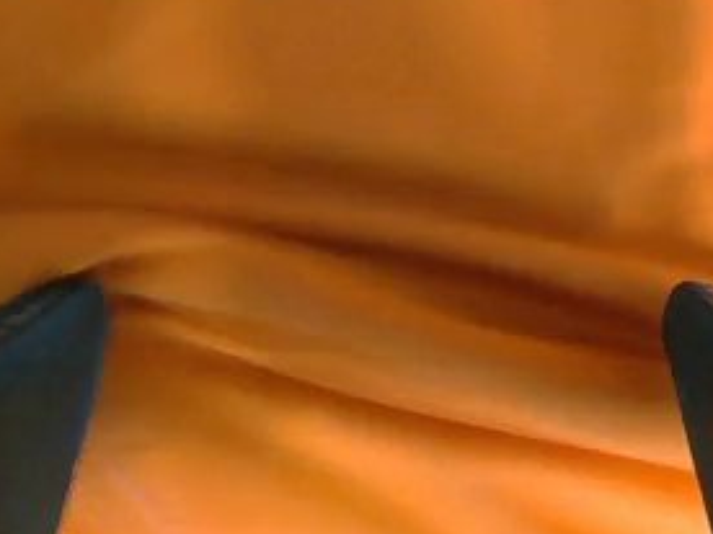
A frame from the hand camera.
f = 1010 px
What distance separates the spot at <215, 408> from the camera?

160 mm

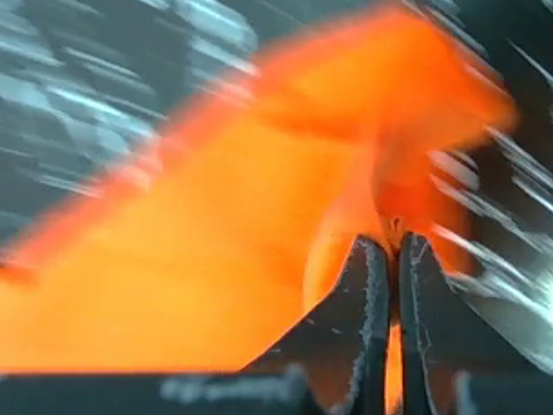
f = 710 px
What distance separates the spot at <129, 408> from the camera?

35 mm

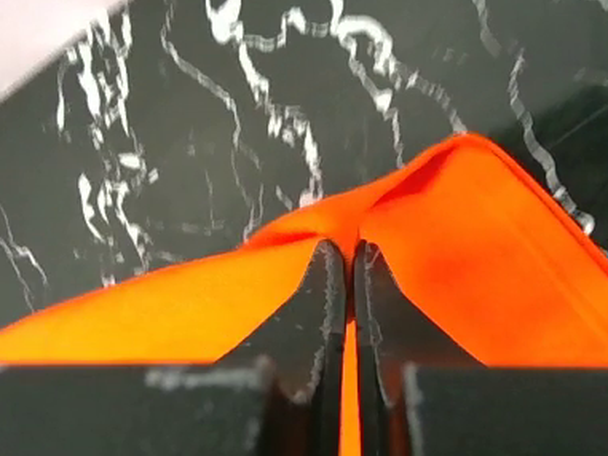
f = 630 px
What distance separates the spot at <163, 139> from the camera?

317 mm

